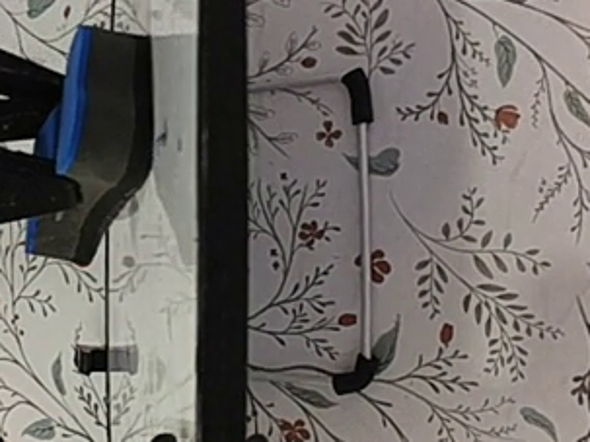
(1) Give the 3D distance separating the surface at (571, 404) and the surface at (201, 304).
Solution: My estimate is 259 millimeters.
(2) Which has the lower depth value, the surface at (53, 435) or the surface at (476, 310)?
Solution: Should be the surface at (476, 310).
(3) Is the distance from the camera to the surface at (481, 279) smaller than the distance from the camera to the surface at (201, 304)? Return a boolean.
Solution: false
(4) I'd like the distance from the camera to the surface at (571, 404).
Solution: It's about 281 millimeters away.
(5) please estimate depth for the surface at (559, 180)
Solution: The depth is 283 millimeters.
(6) Estimate the real-world distance between the surface at (476, 310) and the surface at (53, 435).
Solution: Best guess: 276 millimeters.
(7) Tell me the distance from the viewpoint to the surface at (102, 207).
Solution: Its depth is about 160 millimeters.
